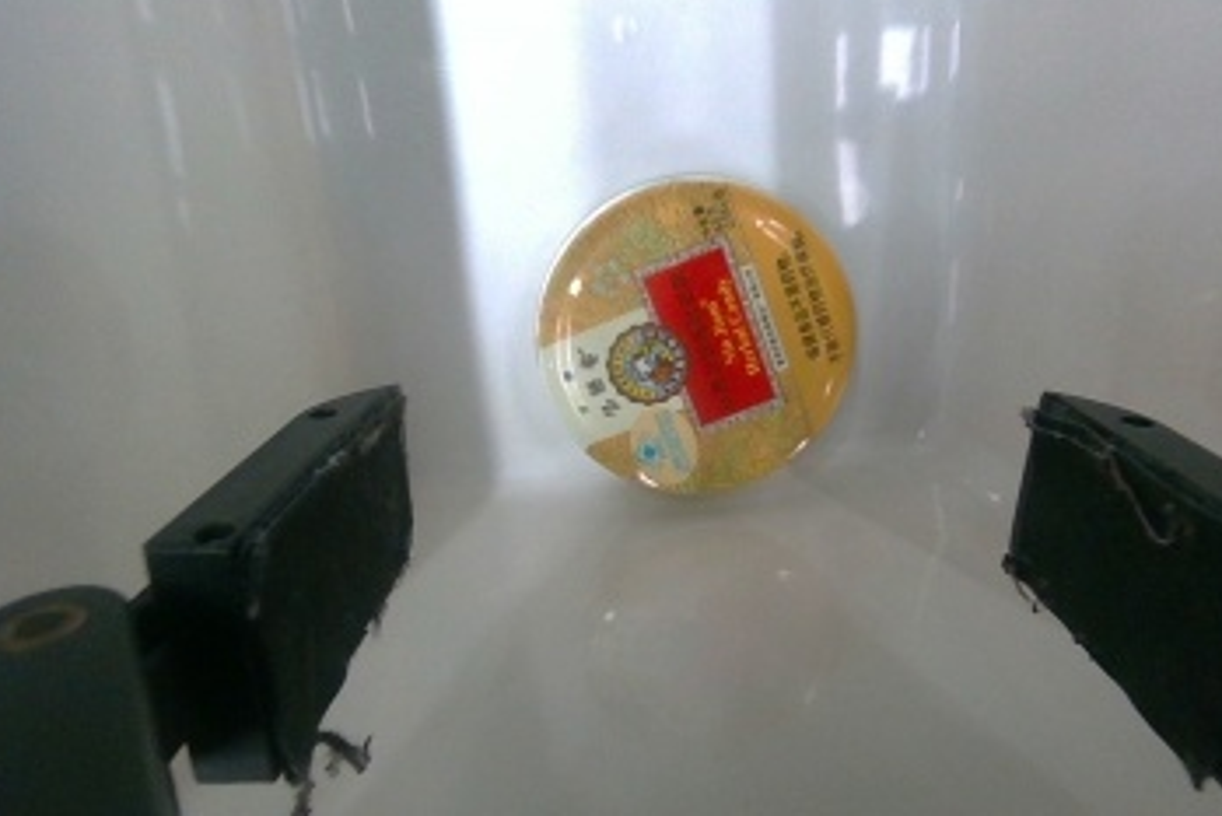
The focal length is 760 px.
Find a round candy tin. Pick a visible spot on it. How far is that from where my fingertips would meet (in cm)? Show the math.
Where the fingertips would meet: at (696, 439), depth ≈ 11.2 cm
Round candy tin: at (695, 313), depth ≈ 17.5 cm
Ahead = object depth - fingertip depth = 17.5 - 11.2 = 6.3 cm
Right of the fingertips ≈ 0.5 cm
Down from the fingertips ≈ -2.5 cm
Distance = √(ahead² + right² + down²) = √(6.3² + 0.5² + (-2.5)²) = 6.8 cm
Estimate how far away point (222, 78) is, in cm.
16.9
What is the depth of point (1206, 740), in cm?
6.9
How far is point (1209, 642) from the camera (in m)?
0.068
